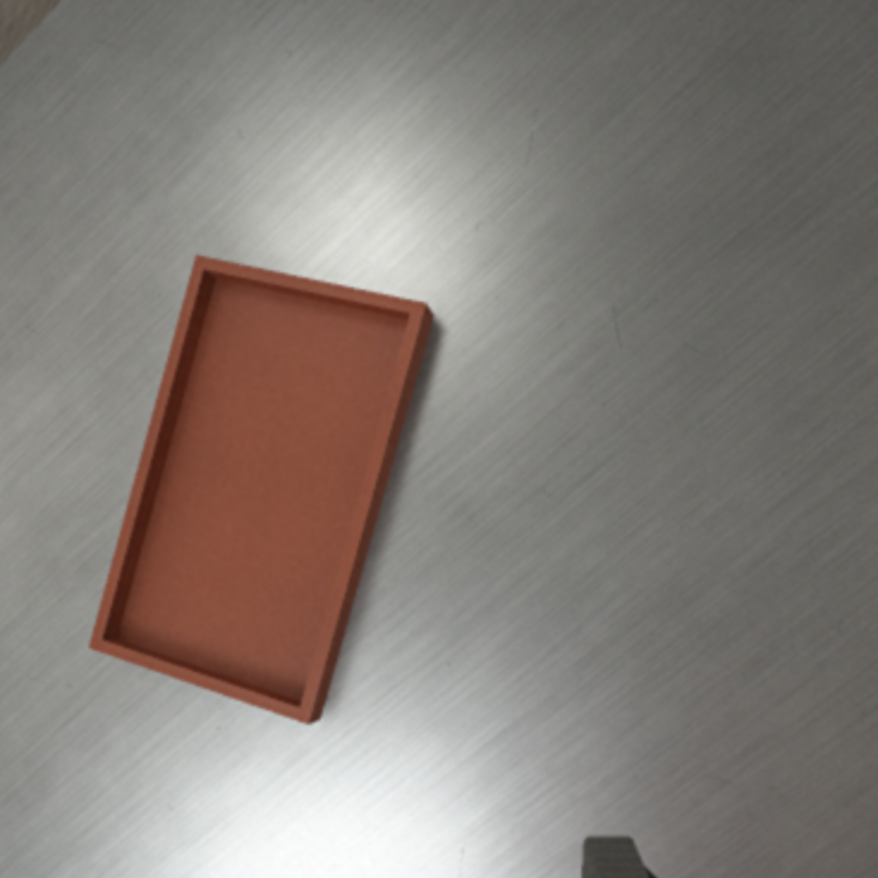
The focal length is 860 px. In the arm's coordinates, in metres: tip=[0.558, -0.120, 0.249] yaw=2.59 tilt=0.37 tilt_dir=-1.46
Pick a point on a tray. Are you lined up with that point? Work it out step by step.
Tray: pixel (261, 484)
Spot straight below the gripper: (505, 676)
Error right in the image ≈ -0.104 m
Error up in the image ≈ 0.079 m
Image right, in the arm's axes = (cos(yaw), sin(yaw)) = (cos(2.59), sin(2.59)) = (-0.852, 0.524)
Image up, in the arm's axes = (-sin(yaw), cos(yaw)) = (-0.524, -0.852)
Move = error right * image right + error up * image up = -0.104 * (-0.852, 0.524) + 0.079 * (-0.524, -0.852) = (0.047, -0.122) m
Goal = tip + move = (0.558, -0.120) + (0.047, -0.122) = (0.605, -0.242) m
Length of the move = sqrt(0.047^2 + (-0.122)^2) = 0.131 m
Lined up (within 0.02 m)? 0.131 >= 0.02, so no
